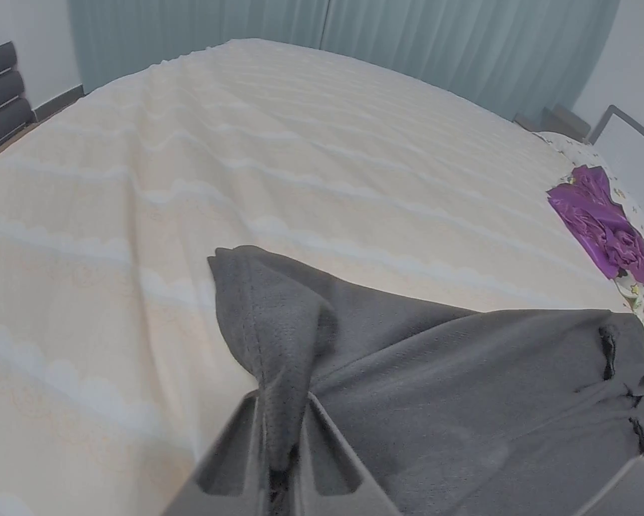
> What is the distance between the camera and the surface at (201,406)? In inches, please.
The depth is 3.8 in.
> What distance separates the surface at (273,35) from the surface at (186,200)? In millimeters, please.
Looks like 1486 mm.
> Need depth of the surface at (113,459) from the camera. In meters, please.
Depth: 0.070 m.
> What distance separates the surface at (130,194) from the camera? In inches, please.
Roughly 6.3 in.
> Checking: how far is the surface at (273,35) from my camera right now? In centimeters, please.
The depth is 111.4 cm.
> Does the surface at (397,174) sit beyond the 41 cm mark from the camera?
No
